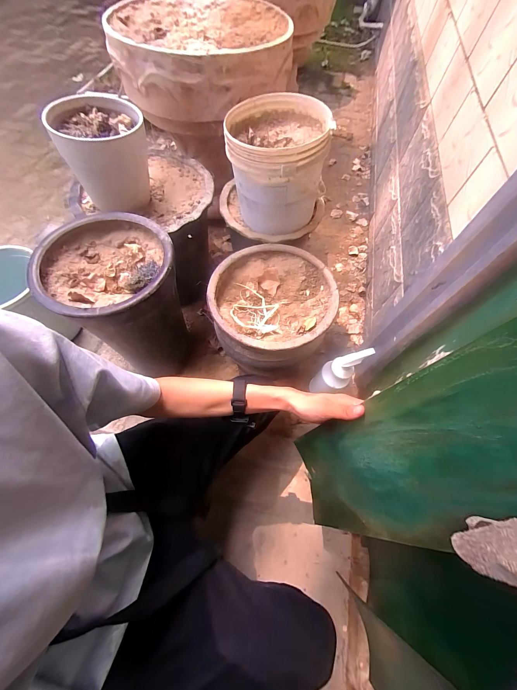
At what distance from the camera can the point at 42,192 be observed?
51.04 inches

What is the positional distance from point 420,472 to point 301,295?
1.608 ft

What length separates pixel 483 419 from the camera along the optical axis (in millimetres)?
259

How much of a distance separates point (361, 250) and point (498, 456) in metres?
1.112

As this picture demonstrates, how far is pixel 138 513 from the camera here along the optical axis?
1.440ft

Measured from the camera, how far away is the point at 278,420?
879 mm

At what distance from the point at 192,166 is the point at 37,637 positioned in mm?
1001

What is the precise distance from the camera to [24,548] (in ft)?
0.715

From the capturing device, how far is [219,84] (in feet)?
2.375

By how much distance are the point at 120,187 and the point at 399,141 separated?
3.647 feet

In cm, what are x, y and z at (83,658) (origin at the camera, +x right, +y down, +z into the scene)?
(-23.3, 41.8, 35.4)

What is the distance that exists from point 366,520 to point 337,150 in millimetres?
1808

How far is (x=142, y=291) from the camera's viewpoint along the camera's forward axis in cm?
51.9

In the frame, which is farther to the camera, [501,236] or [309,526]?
[309,526]

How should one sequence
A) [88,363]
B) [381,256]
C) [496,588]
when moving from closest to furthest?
1. [88,363]
2. [496,588]
3. [381,256]

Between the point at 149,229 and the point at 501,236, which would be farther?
the point at 149,229

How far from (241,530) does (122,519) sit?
1.369ft

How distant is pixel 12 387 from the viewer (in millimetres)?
231

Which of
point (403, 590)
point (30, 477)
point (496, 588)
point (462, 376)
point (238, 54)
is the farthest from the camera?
point (238, 54)

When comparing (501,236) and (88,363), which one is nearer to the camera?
(88,363)

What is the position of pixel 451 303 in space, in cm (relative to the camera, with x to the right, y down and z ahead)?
(36.3, -7.8, 50.0)

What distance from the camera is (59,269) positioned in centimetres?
57.0

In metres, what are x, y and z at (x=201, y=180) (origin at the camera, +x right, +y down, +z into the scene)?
(-0.173, -0.499, 0.808)
